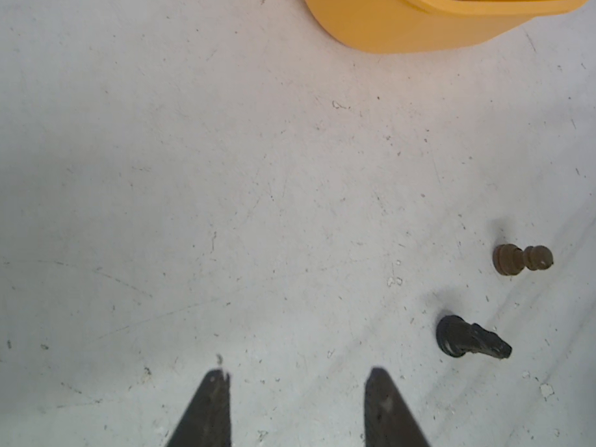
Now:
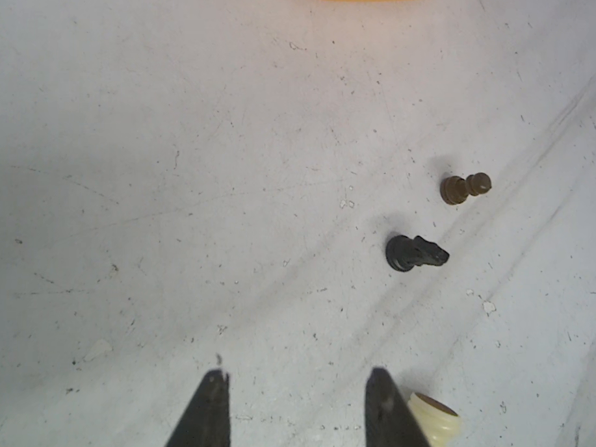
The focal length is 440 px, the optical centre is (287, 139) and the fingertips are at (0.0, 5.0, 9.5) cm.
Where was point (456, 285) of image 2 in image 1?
[511, 367]
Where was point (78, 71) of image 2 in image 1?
[109, 147]
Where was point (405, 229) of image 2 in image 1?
[457, 307]
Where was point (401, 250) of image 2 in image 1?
[454, 334]
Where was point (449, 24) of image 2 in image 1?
[499, 70]
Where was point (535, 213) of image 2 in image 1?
[594, 279]
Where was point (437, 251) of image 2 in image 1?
[497, 343]
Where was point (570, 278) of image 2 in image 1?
out of view
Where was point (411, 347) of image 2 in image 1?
[464, 443]
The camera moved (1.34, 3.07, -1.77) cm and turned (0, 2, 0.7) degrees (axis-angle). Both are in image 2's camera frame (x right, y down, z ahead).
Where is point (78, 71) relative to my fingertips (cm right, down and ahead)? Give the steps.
Match in image 1: (109, 147)
Lens distortion: small
Corrected for the turn = (109, 147) rotated by (0, -2, -0.7) degrees = (91, 149)
Shift in y = 149 − 71 = 78 px
Pixels from centre = 149 − 139 = 10 px
Depth = (focal length × move down − pixels from centre × move ahead) / shift = (440 × 3.07 − 10 × (-1.77)) / 78 = (1350.8 − (-17.7)) / 78 = 1368.5 / 78 = 17.5 cm
Right of the camera = (x − centre x) × depth / focal length = (78 − 287) × 17.5 / 440 = -8.3 cm
Down from the camera = (y − centre y) × depth / focal length = (71 − 139) × 17.5 / 440 = -2.7 cm
From the fingertips = (right, down, depth) − fingertips = (-8.3, -2.7, 17.5) − (0.0, 5.0, 9.5) = (-8.3, -7.7, 8.0) cm
Would closing now pinch that exact spot? no
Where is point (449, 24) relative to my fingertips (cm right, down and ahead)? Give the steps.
Match in image 1: (499, 70)
Lens distortion: small, but non-square pixels can throw off triangulation
Depth ≈ 29.8 cm
Right of the camera ≈ 10.9 cm
Down from the camera ≈ -7.3 cm
From the fingertips = (right, down, depth) − fingertips = (10.9, -7.3, 29.8) − (0.0, 5.0, 9.5) = (10.9, -12.3, 20.3) cm
Would closing now pinch that exact spot? no
